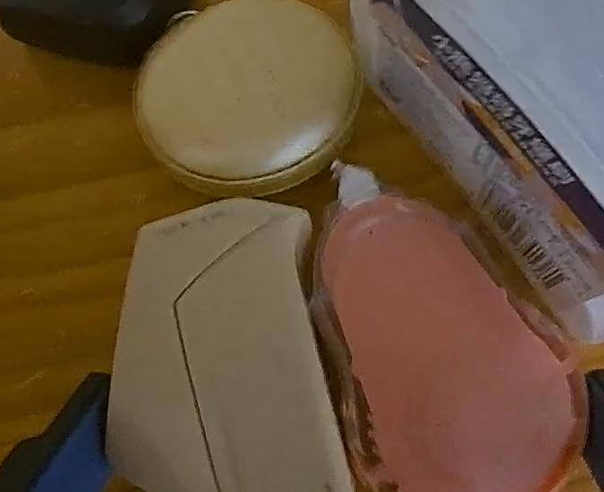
[request] Locate a round cream case and estimate the distance from the camera (mm).
[reply] [246, 95], 125 millimetres
[request] Where in the image do you see a white box, and how far from the camera (in mm)?
[reply] [227, 376], 94 millimetres
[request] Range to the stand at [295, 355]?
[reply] The camera can't see the stand from here.
